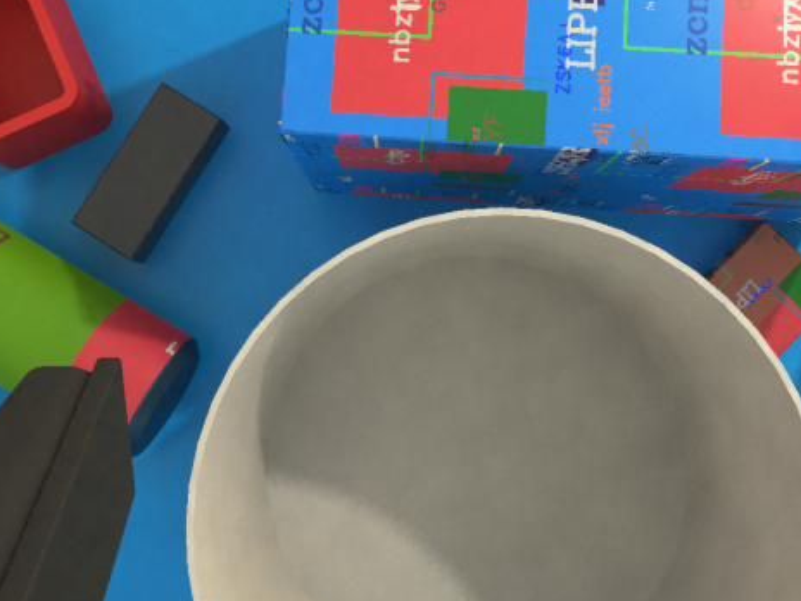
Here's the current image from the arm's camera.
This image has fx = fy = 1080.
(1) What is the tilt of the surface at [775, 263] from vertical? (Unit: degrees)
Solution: approximately 90°
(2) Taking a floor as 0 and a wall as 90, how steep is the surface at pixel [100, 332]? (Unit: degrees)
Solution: approximately 31°
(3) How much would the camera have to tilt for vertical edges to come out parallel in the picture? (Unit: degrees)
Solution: approximately 89°
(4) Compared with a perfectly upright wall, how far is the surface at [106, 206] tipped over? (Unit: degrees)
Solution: approximately 90°
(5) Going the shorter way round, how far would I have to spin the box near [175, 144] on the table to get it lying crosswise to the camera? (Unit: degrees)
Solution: approximately 58°
